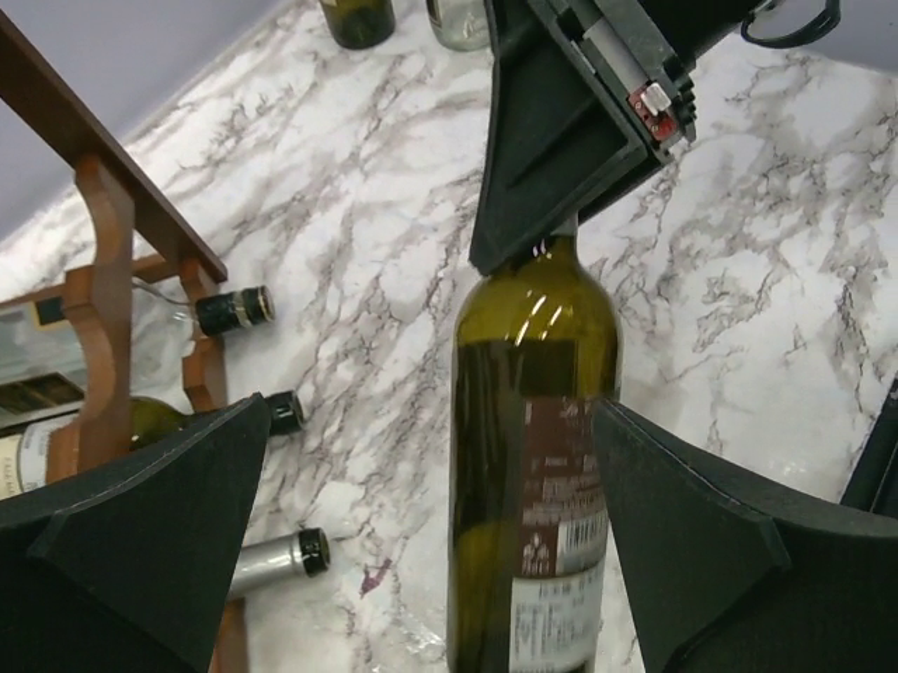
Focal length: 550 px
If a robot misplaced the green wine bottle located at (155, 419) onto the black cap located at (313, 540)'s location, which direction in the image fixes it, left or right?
left
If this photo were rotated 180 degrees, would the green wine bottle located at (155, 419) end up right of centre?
yes
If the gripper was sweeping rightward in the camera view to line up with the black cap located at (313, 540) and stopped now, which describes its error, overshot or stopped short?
overshot
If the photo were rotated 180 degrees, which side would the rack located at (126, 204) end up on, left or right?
right
